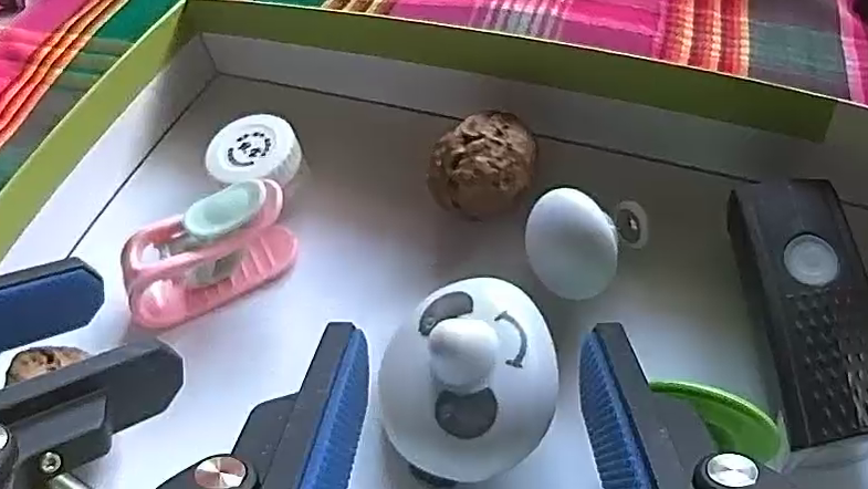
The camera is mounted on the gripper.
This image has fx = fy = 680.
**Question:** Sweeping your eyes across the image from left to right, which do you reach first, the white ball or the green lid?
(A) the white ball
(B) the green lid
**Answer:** (A)

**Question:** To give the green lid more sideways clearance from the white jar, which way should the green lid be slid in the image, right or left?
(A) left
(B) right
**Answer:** (B)

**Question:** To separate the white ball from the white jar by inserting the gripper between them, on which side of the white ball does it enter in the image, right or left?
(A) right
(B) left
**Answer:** (B)

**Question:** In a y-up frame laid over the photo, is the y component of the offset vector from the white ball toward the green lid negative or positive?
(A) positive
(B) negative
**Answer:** (B)

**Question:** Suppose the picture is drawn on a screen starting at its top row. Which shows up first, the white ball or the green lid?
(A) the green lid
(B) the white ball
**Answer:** (B)

